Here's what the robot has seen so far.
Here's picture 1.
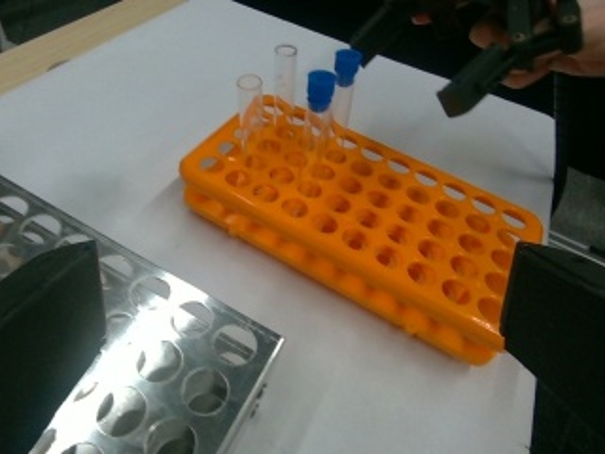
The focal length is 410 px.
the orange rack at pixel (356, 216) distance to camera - 28.4 cm
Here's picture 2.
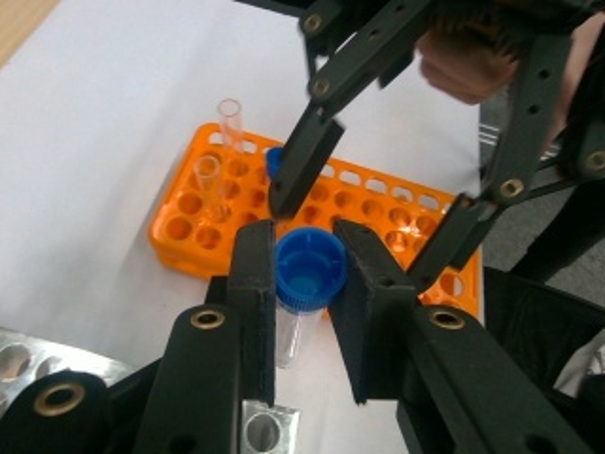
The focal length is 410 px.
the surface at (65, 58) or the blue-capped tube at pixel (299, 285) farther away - the surface at (65, 58)
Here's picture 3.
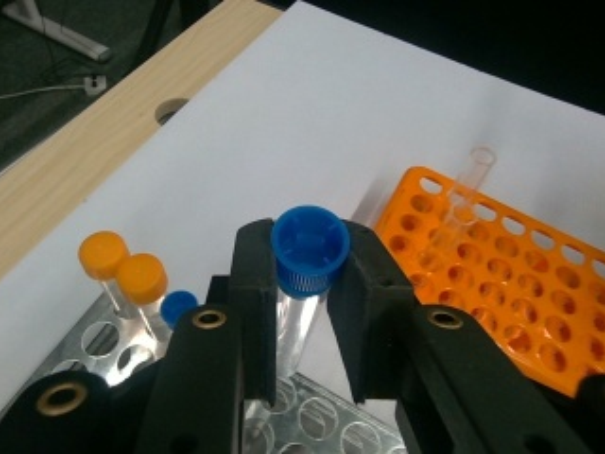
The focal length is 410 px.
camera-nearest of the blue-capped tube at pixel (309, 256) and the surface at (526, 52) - the blue-capped tube at pixel (309, 256)
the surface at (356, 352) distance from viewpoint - 8.2 cm
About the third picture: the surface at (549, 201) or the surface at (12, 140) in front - the surface at (549, 201)
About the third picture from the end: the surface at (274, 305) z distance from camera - 28.0 cm
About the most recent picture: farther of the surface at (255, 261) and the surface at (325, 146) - the surface at (325, 146)
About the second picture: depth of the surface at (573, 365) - 41.6 cm
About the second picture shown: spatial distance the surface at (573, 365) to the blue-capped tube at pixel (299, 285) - 43.2 cm
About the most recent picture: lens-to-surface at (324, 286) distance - 9.5 cm
